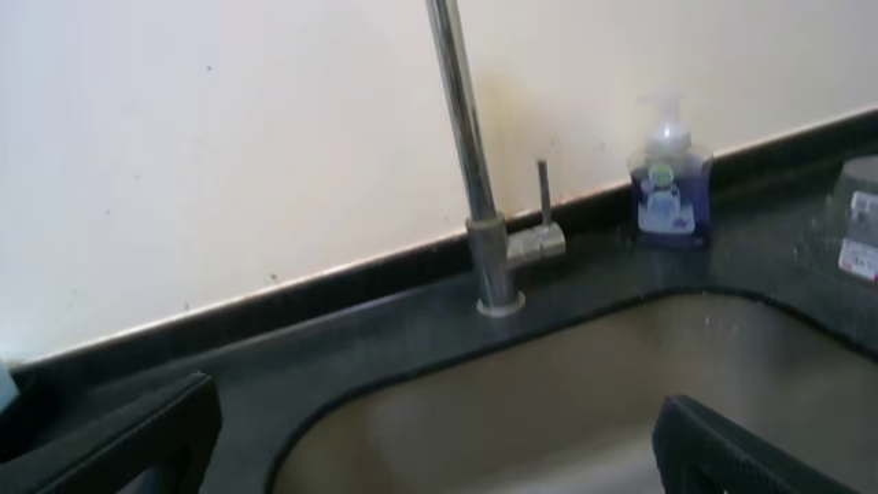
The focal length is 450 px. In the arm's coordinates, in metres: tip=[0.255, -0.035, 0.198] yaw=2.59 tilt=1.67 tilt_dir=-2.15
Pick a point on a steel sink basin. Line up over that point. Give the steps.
Steel sink basin: at (550, 410)
Spot straight below the gripper: below the image
Offset right in the image: about 0.016 m
Offset up in the image: about 0.146 m
Image right, in the arm's axes = (cos(yaw), sin(yaw)) = (cos(2.59), sin(2.59)) = (-0.852, 0.524)
Image up, in the arm's axes = (-sin(yaw), cos(yaw)) = (-0.524, -0.852)
Move = offset right * image right + offset up * image up = 0.016 * (-0.852, 0.524) + 0.146 * (-0.524, -0.852) = (-0.090, -0.116) m
Target = tip + move = (0.255, -0.035) + (-0.090, -0.116) = (0.165, -0.151) m
Distance to move = sqrt((-0.090)^2 + (-0.116)^2) = 0.147 m
Lined up already (within 0.02 m)? 0.147 >= 0.02, so no
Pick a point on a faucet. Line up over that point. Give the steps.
Faucet: at (472, 179)
Spot straight below the gripper: below the image
Offset right in the image: about -0.006 m
Offset up in the image: about 0.277 m
Image right, in the arm's axes = (cos(yaw), sin(yaw)) = (cos(2.59), sin(2.59)) = (-0.852, 0.524)
Image up, in the arm's axes = (-sin(yaw), cos(yaw)) = (-0.524, -0.852)
Move = offset right * image right + offset up * image up = -0.006 * (-0.852, 0.524) + 0.277 * (-0.524, -0.852) = (-0.140, -0.239) m
Target = tip + move = (0.255, -0.035) + (-0.140, -0.239) = (0.115, -0.274) m
Distance to move = sqrt((-0.140)^2 + (-0.239)^2) = 0.277 m
Lined up already (within 0.02 m)? 0.277 >= 0.02, so no
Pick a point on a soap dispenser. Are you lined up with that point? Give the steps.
Soap dispenser: at (670, 179)
Spot straight below the gripper: below the image
Offset right in the image: about 0.158 m
Offset up in the image: about 0.318 m
Image right, in the arm's axes = (cos(yaw), sin(yaw)) = (cos(2.59), sin(2.59)) = (-0.852, 0.524)
Image up, in the arm's axes = (-sin(yaw), cos(yaw)) = (-0.524, -0.852)
Move = offset right * image right + offset up * image up = 0.158 * (-0.852, 0.524) + 0.318 * (-0.524, -0.852) = (-0.301, -0.188) m
Target = tip + move = (0.255, -0.035) + (-0.301, -0.188) = (-0.046, -0.223) m
Distance to move = sqrt((-0.301)^2 + (-0.188)^2) = 0.355 m
Lined up (within 0.02 m)? 0.355 >= 0.02, so no
